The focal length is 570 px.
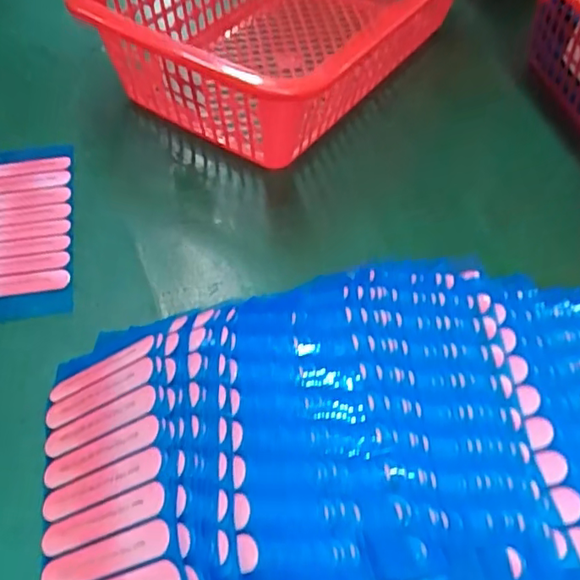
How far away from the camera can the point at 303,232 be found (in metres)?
0.288

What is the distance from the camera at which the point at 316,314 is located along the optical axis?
20.8cm

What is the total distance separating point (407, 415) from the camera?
0.186 m

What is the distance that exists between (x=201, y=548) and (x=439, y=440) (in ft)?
0.266

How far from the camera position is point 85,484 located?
0.181m

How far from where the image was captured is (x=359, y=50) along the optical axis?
0.902 ft

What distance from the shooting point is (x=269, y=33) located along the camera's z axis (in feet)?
1.330

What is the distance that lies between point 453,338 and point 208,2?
0.291 meters

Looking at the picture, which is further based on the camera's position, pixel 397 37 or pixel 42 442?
pixel 397 37

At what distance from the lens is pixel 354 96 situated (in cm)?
33.9

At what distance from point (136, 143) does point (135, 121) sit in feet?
0.057

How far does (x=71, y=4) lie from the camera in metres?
0.289

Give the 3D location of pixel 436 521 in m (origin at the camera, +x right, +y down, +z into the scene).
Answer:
(0.043, 0.069, 0.168)

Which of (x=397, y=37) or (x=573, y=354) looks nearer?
(x=573, y=354)

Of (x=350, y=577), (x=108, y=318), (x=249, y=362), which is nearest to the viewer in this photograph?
(x=350, y=577)

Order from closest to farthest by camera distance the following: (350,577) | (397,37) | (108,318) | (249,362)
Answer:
(350,577) → (249,362) → (108,318) → (397,37)

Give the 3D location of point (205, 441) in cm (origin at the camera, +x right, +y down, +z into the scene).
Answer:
(-2.7, 4.8, 17.5)

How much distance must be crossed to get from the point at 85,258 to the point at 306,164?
12.5 centimetres

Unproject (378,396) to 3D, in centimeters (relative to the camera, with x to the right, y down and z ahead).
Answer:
(2.8, 3.5, 18.8)

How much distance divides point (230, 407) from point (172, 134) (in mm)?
199

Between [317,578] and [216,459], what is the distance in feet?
0.148

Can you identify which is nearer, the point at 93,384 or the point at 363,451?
the point at 363,451

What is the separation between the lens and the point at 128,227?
0.919 feet
